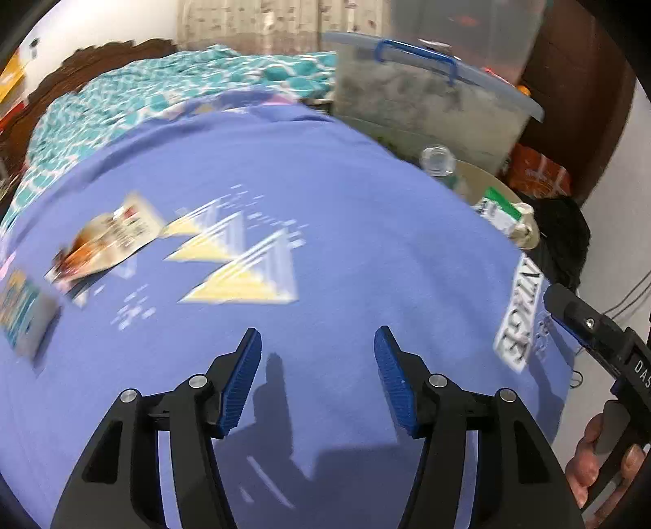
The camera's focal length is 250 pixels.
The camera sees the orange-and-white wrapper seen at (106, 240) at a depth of 17.1cm.
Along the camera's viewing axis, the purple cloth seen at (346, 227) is 20.7cm out.
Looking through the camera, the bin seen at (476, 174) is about 37.1cm away.
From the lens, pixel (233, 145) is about 29.5cm away.
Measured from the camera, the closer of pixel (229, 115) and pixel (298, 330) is pixel (298, 330).
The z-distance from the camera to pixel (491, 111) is 28.6cm.
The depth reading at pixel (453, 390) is 6.7cm.
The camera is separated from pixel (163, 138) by 31.4cm.
